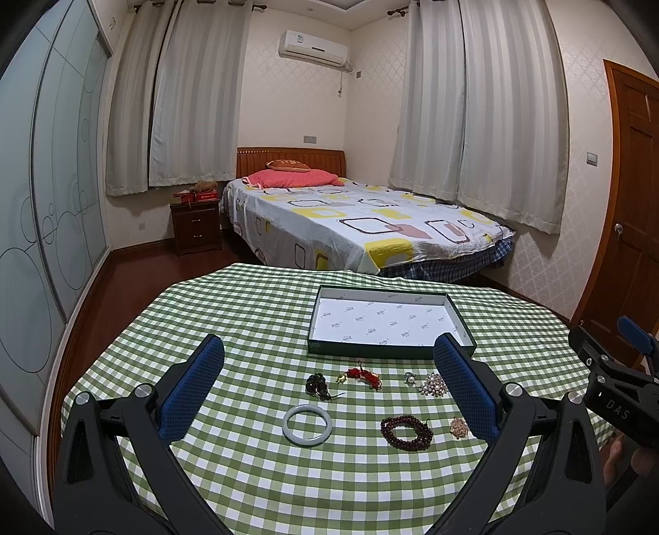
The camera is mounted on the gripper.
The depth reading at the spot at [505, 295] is 70 cm.
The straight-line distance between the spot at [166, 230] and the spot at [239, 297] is 214 cm.
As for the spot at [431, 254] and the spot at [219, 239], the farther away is the spot at [219, 239].
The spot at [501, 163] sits 137 cm from the camera.
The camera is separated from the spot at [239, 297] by 59 cm.
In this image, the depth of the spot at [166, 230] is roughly 214 cm.
